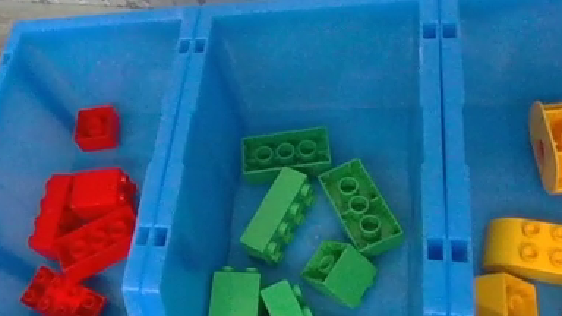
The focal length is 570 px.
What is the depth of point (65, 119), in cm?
49.0
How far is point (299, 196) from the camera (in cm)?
39.6
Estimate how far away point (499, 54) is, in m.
0.375
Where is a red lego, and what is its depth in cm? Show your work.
Position in the image: (98, 123)
Endpoints: (75, 128), (119, 128)
Size in pixels = 119 - 75 = 44 px
Real size: about 3.9 cm
Depth = focal length * real size / size in pixels = 570 * 3.9 / 44 = 50.5 cm
